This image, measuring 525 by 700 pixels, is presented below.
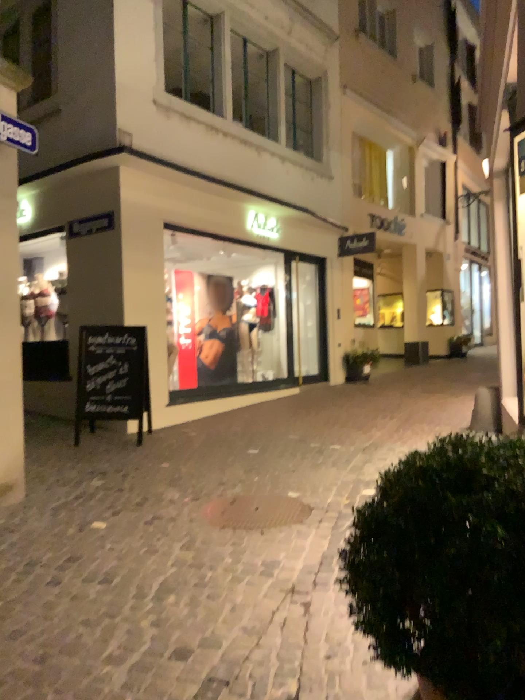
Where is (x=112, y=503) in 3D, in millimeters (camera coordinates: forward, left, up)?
(4074, 1039, -1119)

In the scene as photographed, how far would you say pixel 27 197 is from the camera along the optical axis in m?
4.82

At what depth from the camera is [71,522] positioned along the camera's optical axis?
12.2ft

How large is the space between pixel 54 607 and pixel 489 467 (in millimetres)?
2212

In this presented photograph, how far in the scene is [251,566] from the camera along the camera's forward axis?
10.0 feet

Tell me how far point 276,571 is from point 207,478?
172cm

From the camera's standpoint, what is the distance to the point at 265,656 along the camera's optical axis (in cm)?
225

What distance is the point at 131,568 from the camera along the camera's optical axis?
9.94 ft

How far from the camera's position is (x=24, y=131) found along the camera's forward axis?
4.06m

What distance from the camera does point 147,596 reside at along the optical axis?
2.73 meters

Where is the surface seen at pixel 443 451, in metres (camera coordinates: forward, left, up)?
(1.32, -0.41, -0.24)

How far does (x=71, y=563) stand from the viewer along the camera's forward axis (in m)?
3.10

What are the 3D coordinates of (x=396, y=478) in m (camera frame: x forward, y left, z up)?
(1.36, -0.31, -0.32)

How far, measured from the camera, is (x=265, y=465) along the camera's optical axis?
4.95 metres
